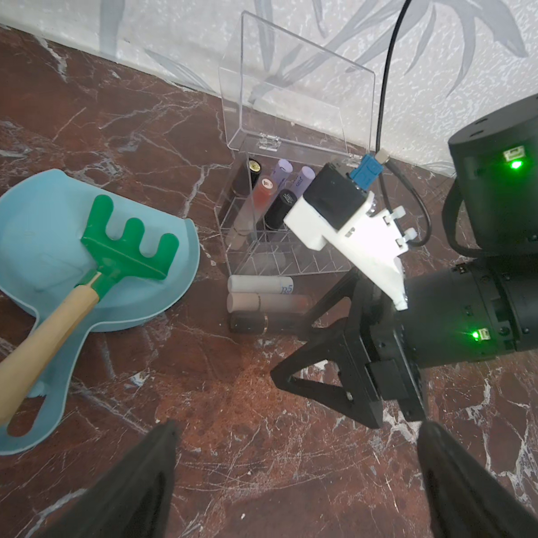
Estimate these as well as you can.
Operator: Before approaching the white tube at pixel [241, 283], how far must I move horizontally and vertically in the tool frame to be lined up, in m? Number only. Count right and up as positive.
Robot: -0.053, -0.059
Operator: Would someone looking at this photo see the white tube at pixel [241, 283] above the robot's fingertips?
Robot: yes
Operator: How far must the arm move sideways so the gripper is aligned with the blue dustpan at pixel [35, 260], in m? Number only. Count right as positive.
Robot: -0.199
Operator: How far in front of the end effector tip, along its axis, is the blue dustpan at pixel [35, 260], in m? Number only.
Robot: 0.146
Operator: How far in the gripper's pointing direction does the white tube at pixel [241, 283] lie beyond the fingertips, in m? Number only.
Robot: 0.197
